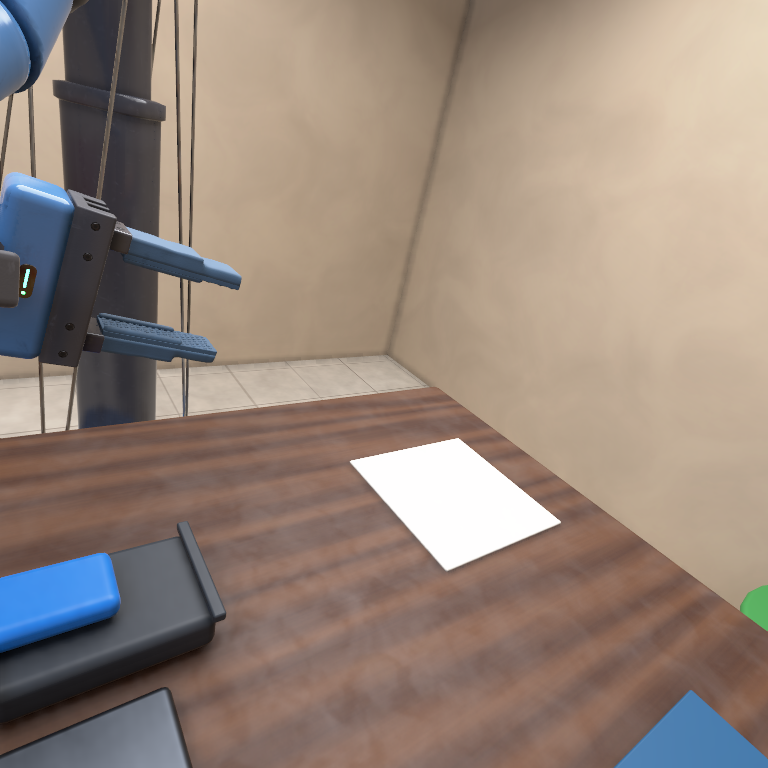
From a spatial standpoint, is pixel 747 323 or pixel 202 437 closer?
pixel 202 437

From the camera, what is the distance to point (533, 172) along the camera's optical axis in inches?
80.90

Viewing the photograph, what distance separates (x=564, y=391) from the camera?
202.6 cm

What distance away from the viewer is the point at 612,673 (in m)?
0.443

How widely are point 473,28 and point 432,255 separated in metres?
1.019

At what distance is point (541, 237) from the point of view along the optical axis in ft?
6.728

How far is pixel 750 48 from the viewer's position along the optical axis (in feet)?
4.698

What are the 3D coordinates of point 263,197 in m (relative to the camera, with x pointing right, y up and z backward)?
(-0.524, 0.811, -2.138)

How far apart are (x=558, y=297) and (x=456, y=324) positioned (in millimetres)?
597

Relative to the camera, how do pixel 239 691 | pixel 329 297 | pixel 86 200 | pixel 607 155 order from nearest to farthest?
pixel 86 200
pixel 239 691
pixel 607 155
pixel 329 297

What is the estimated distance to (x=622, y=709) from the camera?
414mm

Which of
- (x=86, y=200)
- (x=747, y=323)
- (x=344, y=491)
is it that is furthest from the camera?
(x=747, y=323)

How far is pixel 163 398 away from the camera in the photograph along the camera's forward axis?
2027mm

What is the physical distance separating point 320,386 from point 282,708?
2095 mm

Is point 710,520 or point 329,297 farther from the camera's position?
point 329,297

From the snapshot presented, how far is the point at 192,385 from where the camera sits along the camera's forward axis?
217.1 centimetres

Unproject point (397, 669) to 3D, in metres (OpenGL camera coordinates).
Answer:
(0.011, -0.234, -0.403)

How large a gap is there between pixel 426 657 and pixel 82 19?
1055mm

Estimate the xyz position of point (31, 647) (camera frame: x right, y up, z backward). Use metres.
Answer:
(-0.234, -0.175, -0.327)

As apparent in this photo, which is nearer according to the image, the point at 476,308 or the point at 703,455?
the point at 703,455

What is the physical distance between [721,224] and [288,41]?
1694 mm

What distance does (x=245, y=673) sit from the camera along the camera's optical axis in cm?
37.4

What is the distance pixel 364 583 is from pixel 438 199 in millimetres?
2362
